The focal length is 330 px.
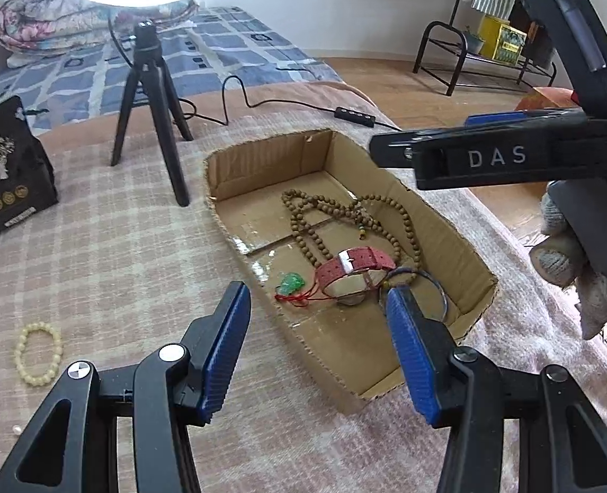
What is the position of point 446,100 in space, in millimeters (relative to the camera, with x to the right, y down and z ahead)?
(778, -780, 1527)

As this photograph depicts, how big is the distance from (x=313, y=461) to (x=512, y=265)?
315 millimetres

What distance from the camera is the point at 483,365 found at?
0.072 meters

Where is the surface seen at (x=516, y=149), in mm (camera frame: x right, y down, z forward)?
(71, -31, 89)

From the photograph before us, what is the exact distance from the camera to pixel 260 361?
249 mm

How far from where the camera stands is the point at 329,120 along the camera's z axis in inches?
19.95

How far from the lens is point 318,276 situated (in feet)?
0.858

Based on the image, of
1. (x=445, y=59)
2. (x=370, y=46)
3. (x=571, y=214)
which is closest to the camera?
(x=571, y=214)

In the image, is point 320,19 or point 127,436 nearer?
point 127,436

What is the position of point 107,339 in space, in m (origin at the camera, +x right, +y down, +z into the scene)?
(-0.167, 0.084, 0.236)

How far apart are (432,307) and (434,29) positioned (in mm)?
2046

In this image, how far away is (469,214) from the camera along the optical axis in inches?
15.46

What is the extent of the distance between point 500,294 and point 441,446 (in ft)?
0.613

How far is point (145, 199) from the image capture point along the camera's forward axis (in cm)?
34.5

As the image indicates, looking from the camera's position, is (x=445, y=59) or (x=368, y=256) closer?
(x=368, y=256)

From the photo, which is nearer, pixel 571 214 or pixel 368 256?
pixel 571 214

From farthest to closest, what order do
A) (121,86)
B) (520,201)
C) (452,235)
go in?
(520,201)
(121,86)
(452,235)

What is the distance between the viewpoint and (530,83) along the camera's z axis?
229.4 cm

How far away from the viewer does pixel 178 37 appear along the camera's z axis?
79.9 cm

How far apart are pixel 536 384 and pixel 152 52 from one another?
376mm

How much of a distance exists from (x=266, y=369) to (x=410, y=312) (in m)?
0.175

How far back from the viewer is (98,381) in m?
0.070

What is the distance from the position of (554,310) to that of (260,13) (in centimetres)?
171.7
